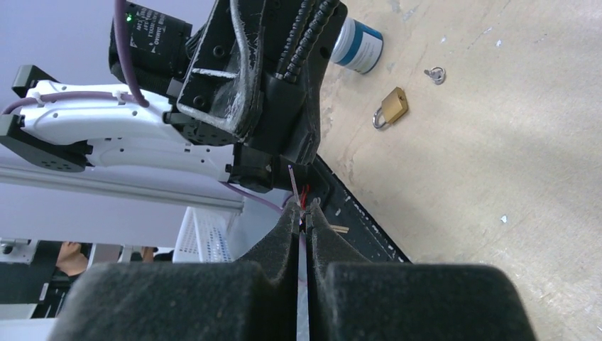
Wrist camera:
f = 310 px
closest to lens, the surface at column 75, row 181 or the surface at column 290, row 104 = surface at column 290, row 104
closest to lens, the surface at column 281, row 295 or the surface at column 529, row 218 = surface at column 281, row 295
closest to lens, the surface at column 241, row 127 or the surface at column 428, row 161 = surface at column 241, row 127
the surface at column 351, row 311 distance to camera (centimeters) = 3.1
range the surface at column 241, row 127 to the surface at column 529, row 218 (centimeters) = 24.2
